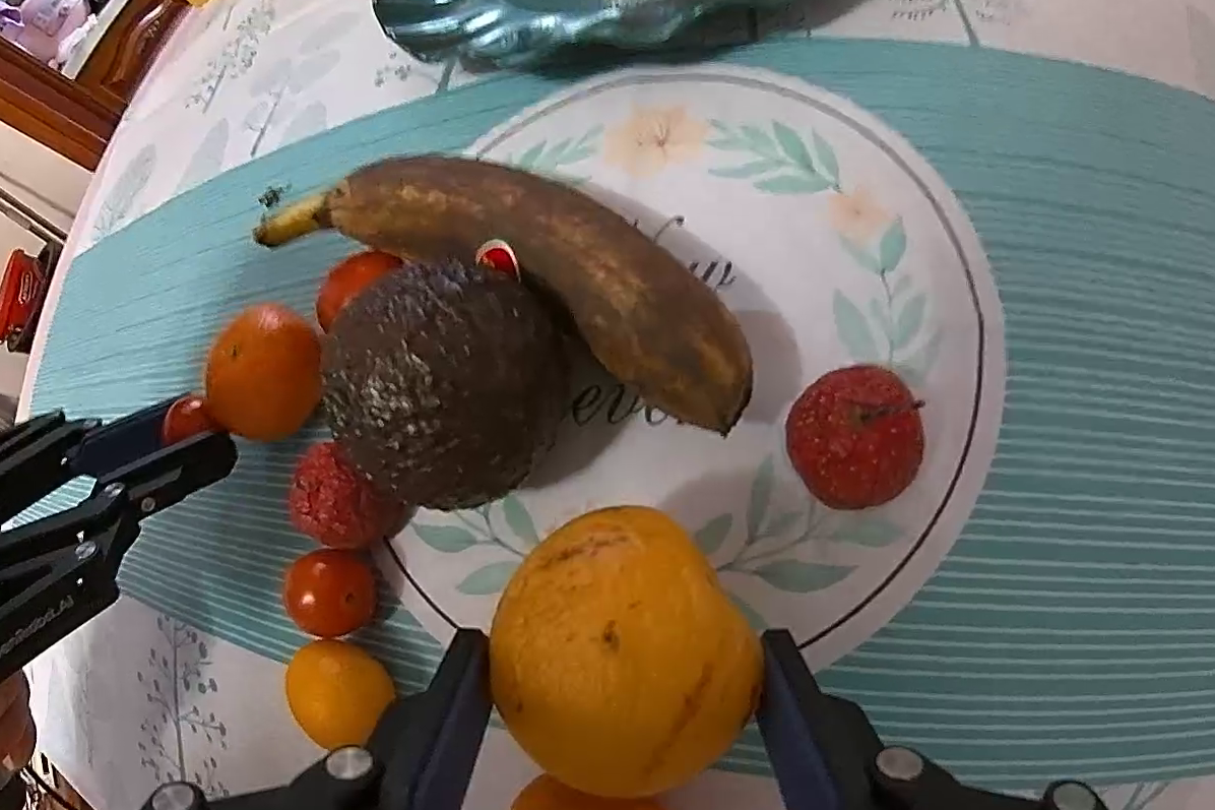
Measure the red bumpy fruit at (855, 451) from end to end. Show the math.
Actual size ~ 3.1 cm
Opposite edges: (850, 366), (859, 509)
Size in the image = sqrt((859 - 850)**2 + (509 - 366)**2) = 143 px
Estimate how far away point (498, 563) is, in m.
0.169
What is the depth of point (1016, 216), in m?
0.140
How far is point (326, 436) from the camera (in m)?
0.198
